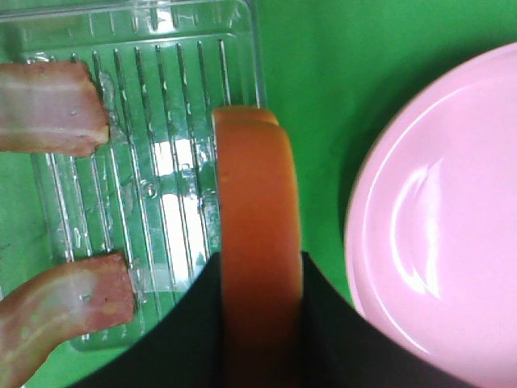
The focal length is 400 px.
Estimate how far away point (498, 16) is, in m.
0.222
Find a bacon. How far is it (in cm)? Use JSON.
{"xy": [52, 112], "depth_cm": 21.2}
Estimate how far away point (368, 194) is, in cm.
21.8
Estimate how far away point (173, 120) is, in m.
0.220
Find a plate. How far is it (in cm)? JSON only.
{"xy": [431, 234], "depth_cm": 23.2}
